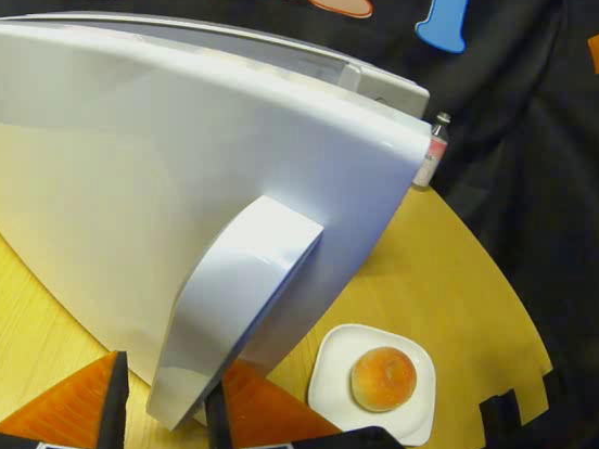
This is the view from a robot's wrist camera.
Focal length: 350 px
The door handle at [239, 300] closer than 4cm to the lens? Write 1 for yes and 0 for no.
0

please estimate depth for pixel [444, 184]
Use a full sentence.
Pixel [444, 184] lies at roughly 93.0cm from the camera.

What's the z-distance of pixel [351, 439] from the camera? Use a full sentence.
From the viewpoint of this photo, pixel [351, 439] is 7.7cm away.

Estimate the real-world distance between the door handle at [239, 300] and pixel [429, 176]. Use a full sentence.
The vector from the door handle at [239, 300] to pixel [429, 176] has a length of 69.5cm.

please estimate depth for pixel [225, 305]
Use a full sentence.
In this image, the depth of pixel [225, 305] is roughly 8.1cm.

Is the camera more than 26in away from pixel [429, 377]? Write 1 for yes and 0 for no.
0

